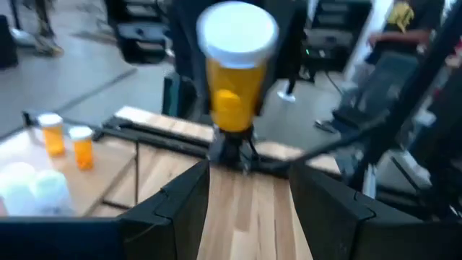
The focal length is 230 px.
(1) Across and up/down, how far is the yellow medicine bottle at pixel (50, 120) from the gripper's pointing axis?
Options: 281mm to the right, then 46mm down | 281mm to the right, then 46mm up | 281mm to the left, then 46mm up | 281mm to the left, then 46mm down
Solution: 281mm to the left, then 46mm down
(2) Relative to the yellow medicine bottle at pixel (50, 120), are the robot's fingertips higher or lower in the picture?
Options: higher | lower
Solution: lower
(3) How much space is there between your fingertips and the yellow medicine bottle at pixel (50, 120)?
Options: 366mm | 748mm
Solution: 366mm
